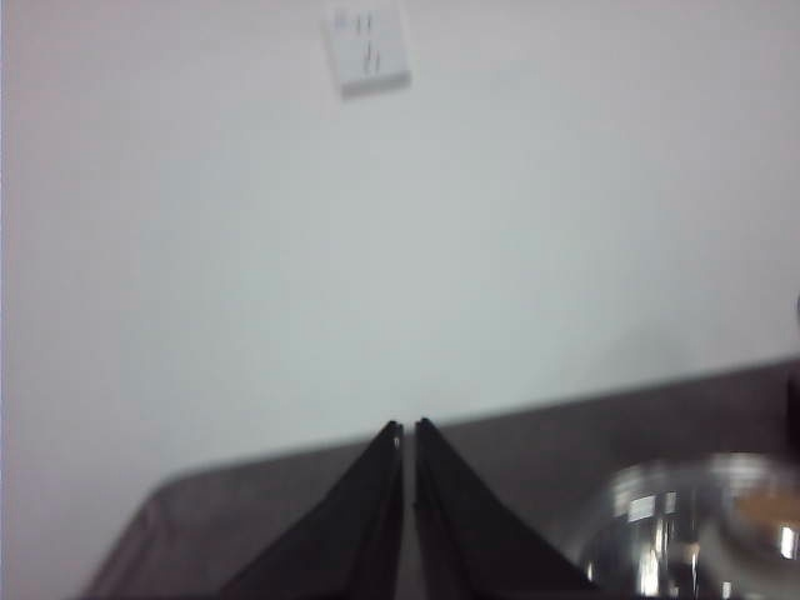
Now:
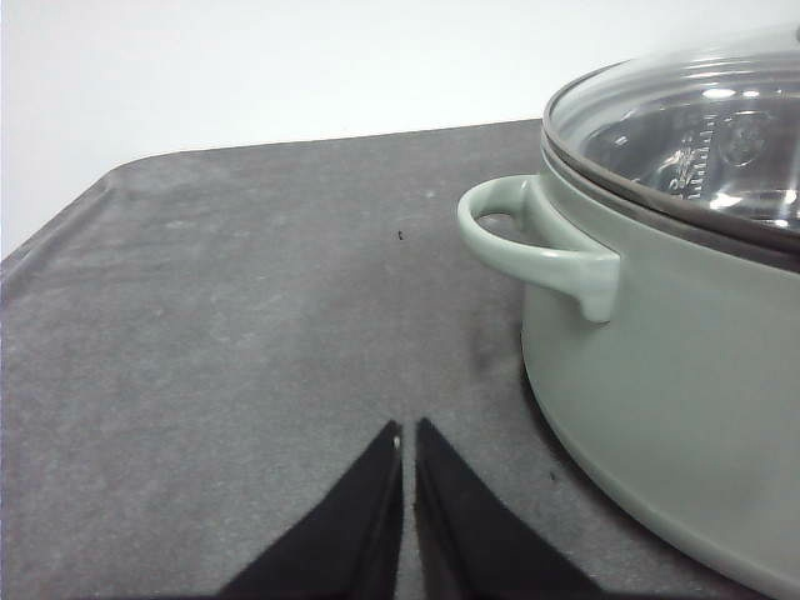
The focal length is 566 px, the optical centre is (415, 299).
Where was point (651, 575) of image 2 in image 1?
out of view
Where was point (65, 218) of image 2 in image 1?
[115, 568]
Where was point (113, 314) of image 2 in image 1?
out of view
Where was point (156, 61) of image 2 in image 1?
[194, 400]
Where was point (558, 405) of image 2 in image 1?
out of view
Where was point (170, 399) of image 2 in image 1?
out of view
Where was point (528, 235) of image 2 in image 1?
out of view
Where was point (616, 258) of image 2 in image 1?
out of view
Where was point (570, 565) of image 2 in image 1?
on the gripper
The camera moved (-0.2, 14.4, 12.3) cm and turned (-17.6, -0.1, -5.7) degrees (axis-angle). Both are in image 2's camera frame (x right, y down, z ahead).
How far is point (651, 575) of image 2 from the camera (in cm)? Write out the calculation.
Match in image 1: out of view, so can't triangulate
Estimated depth ~ 21.5 cm
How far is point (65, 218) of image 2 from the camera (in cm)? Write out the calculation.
Match in image 1: (115, 568)
Lens distortion: small
Corrected for the turn = (115, 568) rotated by (17.6, 0.1, 5.7) degrees = (126, 349)
Parallax in y = 349 - 218 = 131 px
Pixels from centre = 349 - 299 = 50 px
Depth = (focal length * move down - pixels from centre * move ahead) / parallax = (566 * 14.4 - 50 * 12.3) / 131 = (8150.4 - 615) / 131 = 7535.4 / 131 = 57.5 cm
